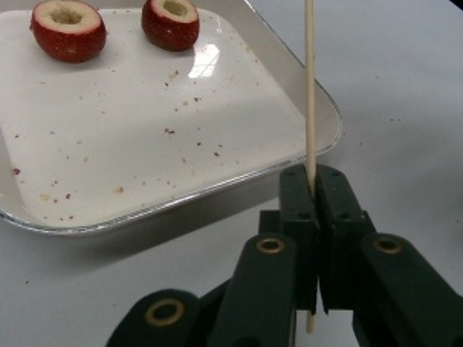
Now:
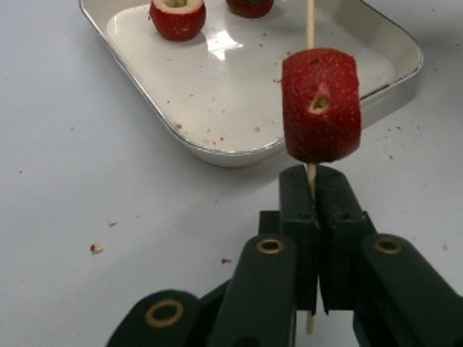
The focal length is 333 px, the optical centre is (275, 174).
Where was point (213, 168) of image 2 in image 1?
[41, 235]
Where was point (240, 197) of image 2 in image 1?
[63, 281]
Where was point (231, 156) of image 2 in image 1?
[48, 232]
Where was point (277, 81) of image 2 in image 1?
[169, 132]
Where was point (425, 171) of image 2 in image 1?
hidden
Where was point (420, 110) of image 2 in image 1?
hidden
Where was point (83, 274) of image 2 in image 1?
out of view
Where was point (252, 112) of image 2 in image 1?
[123, 166]
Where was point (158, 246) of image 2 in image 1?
out of view
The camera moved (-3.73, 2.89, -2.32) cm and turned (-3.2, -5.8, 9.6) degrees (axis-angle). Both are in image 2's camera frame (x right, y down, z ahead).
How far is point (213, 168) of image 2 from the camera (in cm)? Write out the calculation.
Same point in image 1: (41, 235)
Lens distortion: small
Corrected for the turn = (41, 235) rotated by (3.2, 5.8, -9.6) degrees = (101, 246)
Parallax in x = 101 − 213 = -112 px
Pixels from centre = 101 − 275 = -174 px
Depth = (focal length × move right − pixels from centre × move ahead) ÷ parallax = (333 × (-3.73) − (-174) × (-2.32)) ÷ (-112) = (-1242.09 − 403.68) ÷ (-112) = -1645.77 ÷ (-112) = 14.7 cm
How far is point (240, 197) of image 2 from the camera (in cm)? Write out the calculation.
Same point in image 1: (63, 281)
Lens distortion: small
Corrected for the turn = (63, 281) rotated by (3.2, 5.8, -9.6) degrees = (128, 284)
Parallax in x = 128 − 240 = -112 px
Pixels from centre = 128 − 275 = -147 px
Depth = (focal length × move right − pixels from centre × move ahead) ÷ parallax = (333 × (-3.73) − (-147) × (-2.32)) ÷ (-112) = (-1242.09 − 341.04) ÷ (-112) = -1583.13 ÷ (-112) = 14.1 cm
